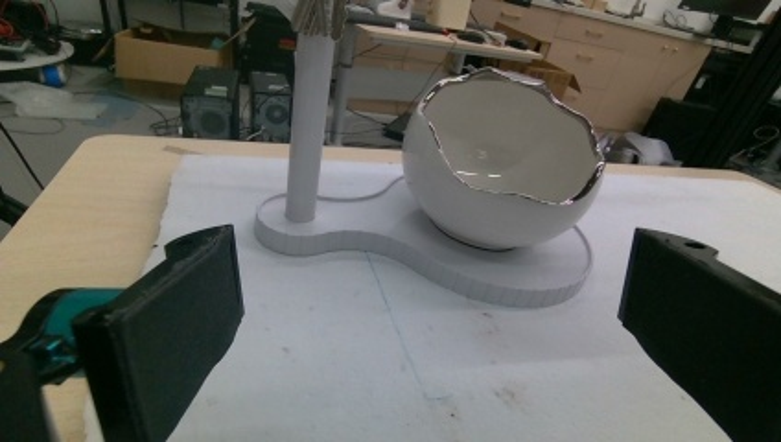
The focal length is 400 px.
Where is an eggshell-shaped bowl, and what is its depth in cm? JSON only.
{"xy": [505, 161], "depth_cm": 32.6}
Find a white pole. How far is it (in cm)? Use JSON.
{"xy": [315, 45], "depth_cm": 21.6}
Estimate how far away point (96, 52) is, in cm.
247.6
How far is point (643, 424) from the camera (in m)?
0.204
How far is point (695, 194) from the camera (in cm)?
54.6
